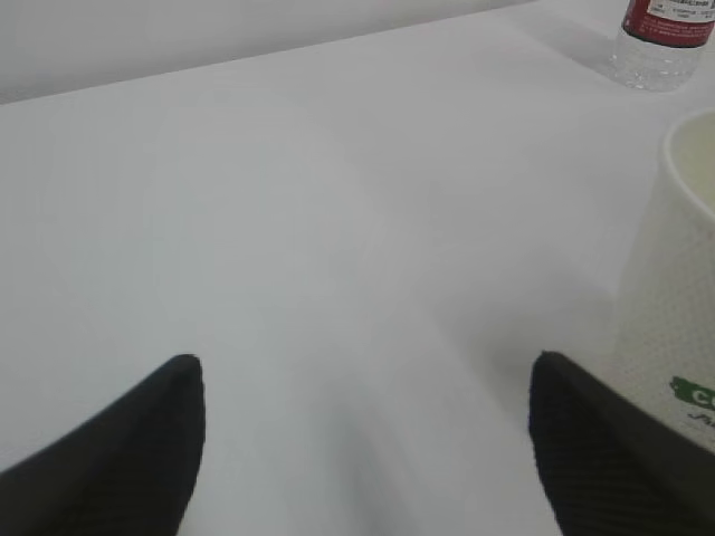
Q: What distance separates the point at (64, 352) from the camera? Report lengths in inches. Answer in a sentence.
A: The z-distance from the camera to the point at (64, 352) is 9.6 inches.
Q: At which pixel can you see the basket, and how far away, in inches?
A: The camera can't see the basket from here.
Q: What is the true 3D distance from the cup at (675, 300) to the point at (664, 285)? Report lengths in inches. Answer in a sentence.
A: The cup at (675, 300) and the point at (664, 285) sit about 0.2 inches from each other.
